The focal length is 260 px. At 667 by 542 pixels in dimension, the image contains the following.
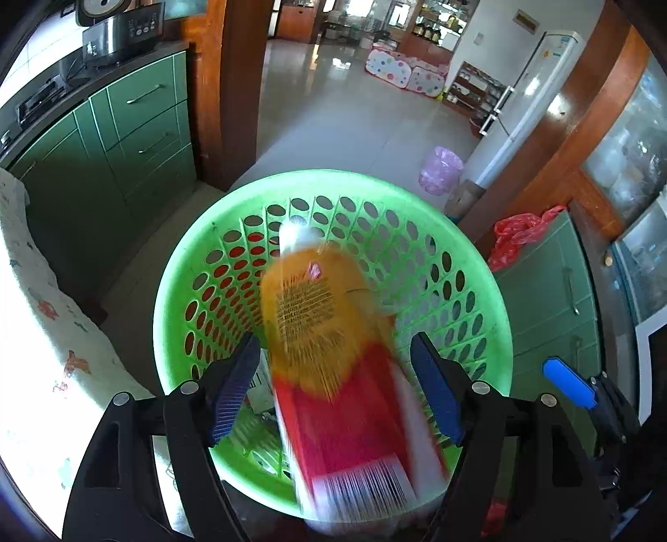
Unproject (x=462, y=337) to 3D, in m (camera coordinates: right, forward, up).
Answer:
(0.124, 0.225, -0.067)

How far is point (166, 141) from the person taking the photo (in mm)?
725

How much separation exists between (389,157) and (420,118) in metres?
1.114

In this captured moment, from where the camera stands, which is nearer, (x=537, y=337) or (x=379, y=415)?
(x=379, y=415)

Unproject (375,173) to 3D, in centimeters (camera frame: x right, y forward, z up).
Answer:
(24.3, 148.7, 58.6)

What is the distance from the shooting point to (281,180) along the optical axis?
0.200m

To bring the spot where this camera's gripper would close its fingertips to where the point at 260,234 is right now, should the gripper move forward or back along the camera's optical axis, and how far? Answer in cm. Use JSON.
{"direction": "forward", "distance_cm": 9.3}

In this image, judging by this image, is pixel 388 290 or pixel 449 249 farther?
pixel 388 290

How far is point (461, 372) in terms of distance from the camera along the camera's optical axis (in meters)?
0.081

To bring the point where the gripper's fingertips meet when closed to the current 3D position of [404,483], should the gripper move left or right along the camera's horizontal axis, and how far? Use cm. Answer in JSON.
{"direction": "right", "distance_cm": 2.5}

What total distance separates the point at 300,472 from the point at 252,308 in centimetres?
23.8

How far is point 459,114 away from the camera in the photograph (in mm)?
2826

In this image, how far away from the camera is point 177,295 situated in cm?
13.7

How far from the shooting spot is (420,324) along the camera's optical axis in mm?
286

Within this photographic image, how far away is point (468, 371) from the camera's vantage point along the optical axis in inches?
7.82

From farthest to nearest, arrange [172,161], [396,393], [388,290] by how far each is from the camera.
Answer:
[172,161], [388,290], [396,393]

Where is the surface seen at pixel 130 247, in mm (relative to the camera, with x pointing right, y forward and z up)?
(-852, 815, 88)

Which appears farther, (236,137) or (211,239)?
(236,137)

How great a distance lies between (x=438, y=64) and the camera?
2.817 meters

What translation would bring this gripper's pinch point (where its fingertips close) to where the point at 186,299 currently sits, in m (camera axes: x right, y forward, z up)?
(-0.097, 0.017, 0.015)

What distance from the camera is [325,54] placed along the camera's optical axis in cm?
296.7

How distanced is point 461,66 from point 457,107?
2.224 feet

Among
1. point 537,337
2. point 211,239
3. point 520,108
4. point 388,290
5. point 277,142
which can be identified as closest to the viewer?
point 211,239

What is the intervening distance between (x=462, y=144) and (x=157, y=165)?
102.65 inches

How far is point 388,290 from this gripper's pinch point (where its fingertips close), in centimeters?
19.0

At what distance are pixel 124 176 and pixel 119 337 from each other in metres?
0.588

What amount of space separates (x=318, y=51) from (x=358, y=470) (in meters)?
4.687
